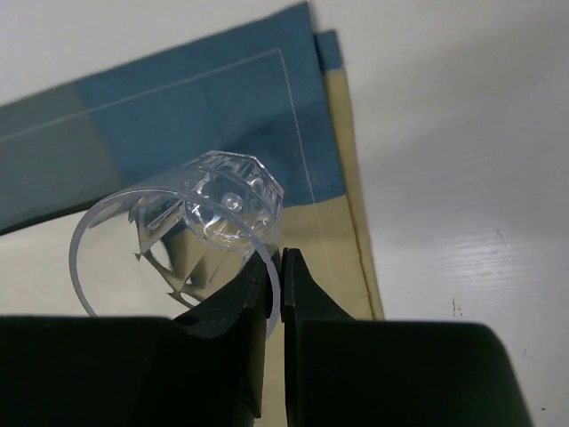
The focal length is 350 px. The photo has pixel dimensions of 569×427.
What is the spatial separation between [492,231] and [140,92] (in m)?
0.23

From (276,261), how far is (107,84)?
174 millimetres

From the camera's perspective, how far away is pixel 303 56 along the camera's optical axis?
18.9 cm

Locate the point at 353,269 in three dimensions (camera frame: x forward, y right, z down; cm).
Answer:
(22.7, 4.0, 3.8)

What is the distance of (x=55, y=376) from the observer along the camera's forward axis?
31mm

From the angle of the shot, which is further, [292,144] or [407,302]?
[407,302]

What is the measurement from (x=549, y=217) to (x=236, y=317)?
0.20 meters

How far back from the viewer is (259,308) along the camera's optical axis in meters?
0.08

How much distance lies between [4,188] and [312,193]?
242mm

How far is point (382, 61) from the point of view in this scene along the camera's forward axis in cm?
18.3

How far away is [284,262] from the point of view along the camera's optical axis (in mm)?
126

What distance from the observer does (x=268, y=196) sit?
208 mm

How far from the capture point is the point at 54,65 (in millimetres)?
223

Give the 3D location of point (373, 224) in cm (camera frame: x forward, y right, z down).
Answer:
(21.6, 5.0, 0.8)

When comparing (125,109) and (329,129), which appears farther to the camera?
(125,109)

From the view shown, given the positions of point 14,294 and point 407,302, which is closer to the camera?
point 407,302

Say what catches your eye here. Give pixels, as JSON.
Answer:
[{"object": "clear glass", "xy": [222, 200]}]

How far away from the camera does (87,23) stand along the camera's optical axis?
0.21m
